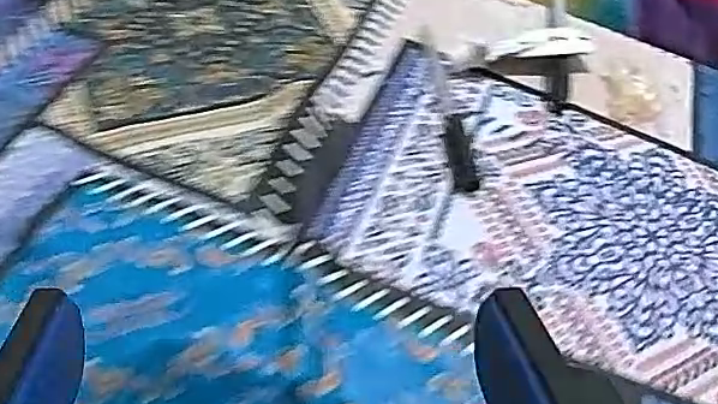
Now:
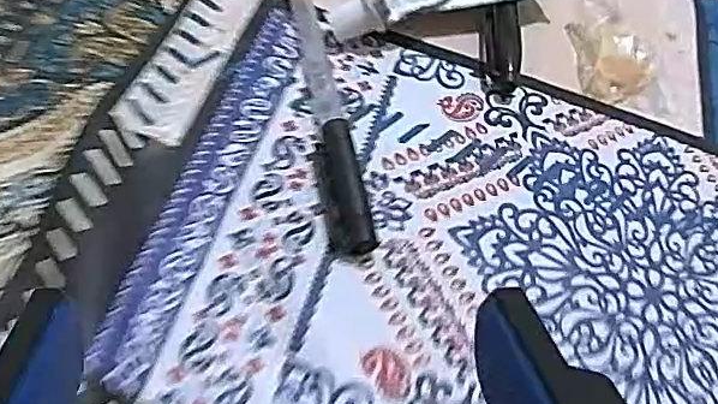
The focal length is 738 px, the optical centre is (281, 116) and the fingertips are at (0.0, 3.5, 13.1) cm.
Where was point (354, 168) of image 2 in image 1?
[465, 145]
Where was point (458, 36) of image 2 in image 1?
[529, 76]
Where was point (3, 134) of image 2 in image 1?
[237, 105]
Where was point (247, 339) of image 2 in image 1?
[405, 231]
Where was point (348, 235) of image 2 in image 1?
[463, 181]
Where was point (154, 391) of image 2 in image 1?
[350, 254]
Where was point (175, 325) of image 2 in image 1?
[361, 219]
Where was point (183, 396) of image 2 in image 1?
[367, 258]
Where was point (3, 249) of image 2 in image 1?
[246, 171]
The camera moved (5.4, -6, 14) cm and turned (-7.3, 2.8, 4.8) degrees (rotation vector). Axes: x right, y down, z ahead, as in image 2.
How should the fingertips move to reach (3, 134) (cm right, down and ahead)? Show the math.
Same point in image 1: (237, 105)
Lens distortion: too large to triangulate
Depth ≈ 25.0 cm
Right of the camera ≈ -9.9 cm
Down from the camera ≈ 0.6 cm
From the fingertips = (right, down, depth) - fingertips = (-9.9, 0.6, 25.0) - (0.0, 3.5, 13.1) = (-9.9, -2.9, 11.9) cm
Between the fingers? no
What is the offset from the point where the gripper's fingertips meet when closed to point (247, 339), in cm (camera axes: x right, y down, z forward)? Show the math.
Same point in image 1: (405, 231)
Lens distortion: small
Without the rotation = (405, 231) rotated by (7.3, -2.8, -4.8) degrees = (372, 127)
Shift in y = 127 - 339 = -212 px
Pixels from centre = 127 - 116 = 11 px
Depth = (focal length * move down - pixels from centre * move ahead) / shift = (738 * (-6) - 11 * 14) / (-212) = (-4428 - 154) / (-212) = -4582 / (-212) = 21.6 cm
Right of the camera ≈ -1.0 cm
Down from the camera ≈ 6.7 cm
From the fingertips = (right, down, depth) - fingertips = (-1.0, 6.7, 21.6) - (0.0, 3.5, 13.1) = (-1.0, 3.2, 8.5) cm
Between the fingers? no
